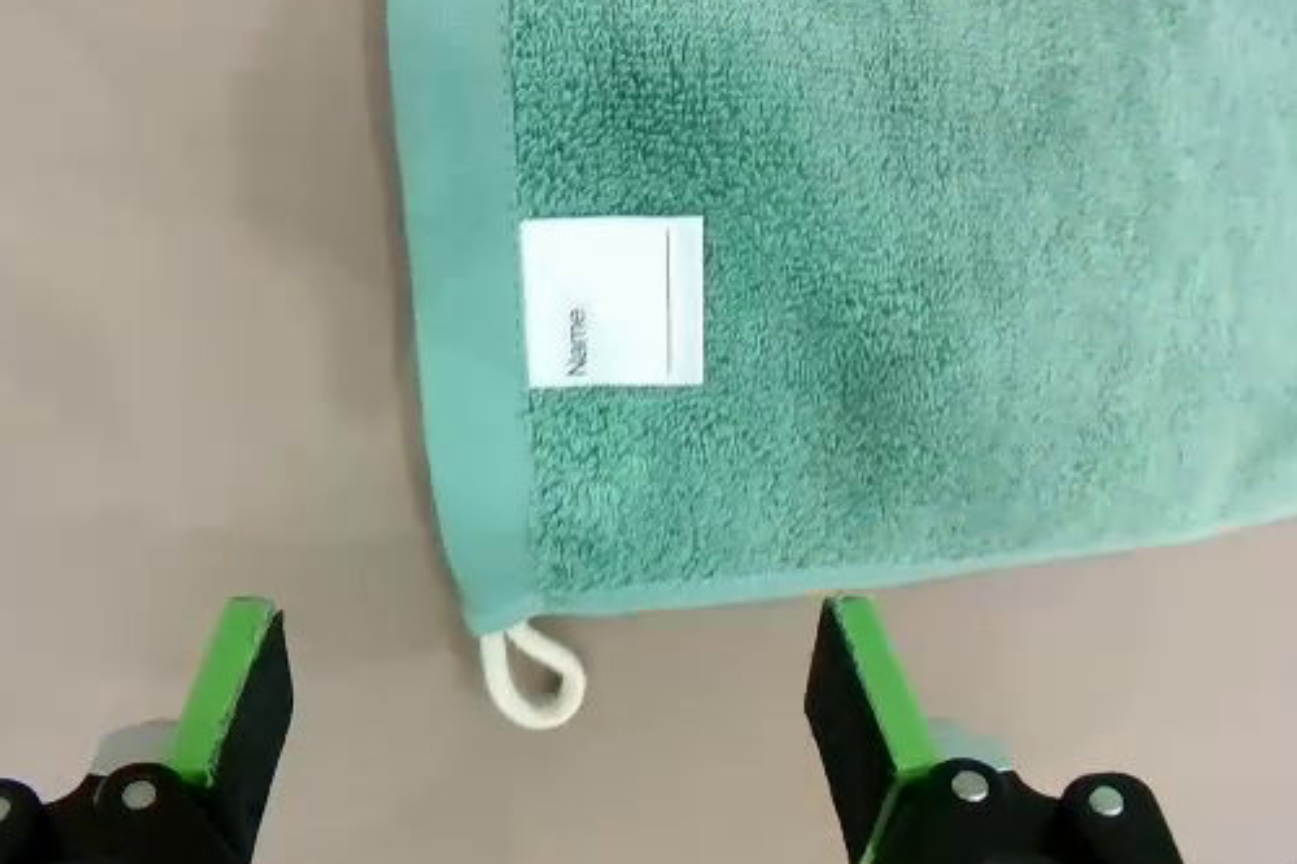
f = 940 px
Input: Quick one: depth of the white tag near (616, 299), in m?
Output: Around 0.16 m.
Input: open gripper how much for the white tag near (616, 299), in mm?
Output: Around 31 mm.
